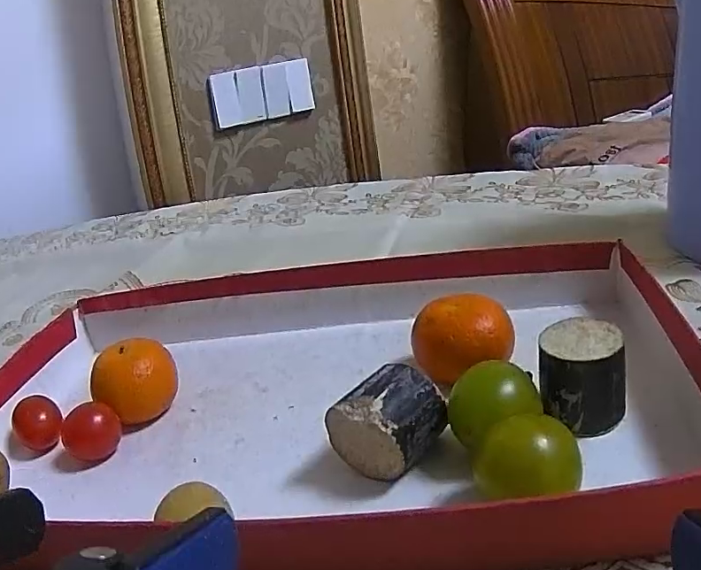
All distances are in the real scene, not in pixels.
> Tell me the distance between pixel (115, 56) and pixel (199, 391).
Around 81.0 cm.
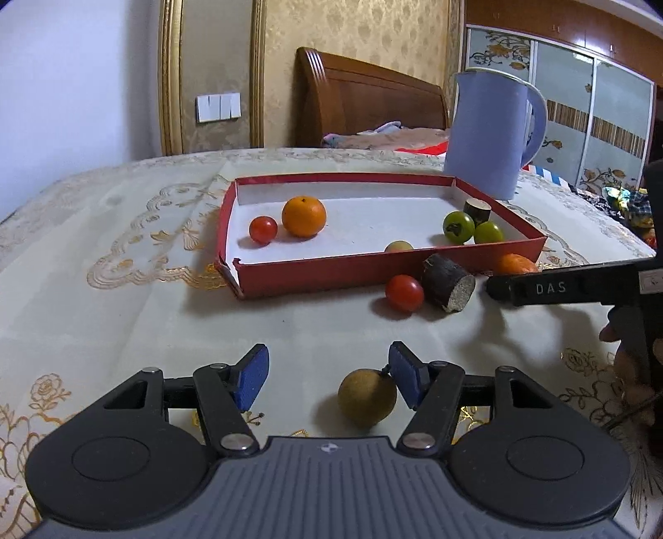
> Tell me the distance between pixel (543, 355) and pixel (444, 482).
Around 19.0 cm.
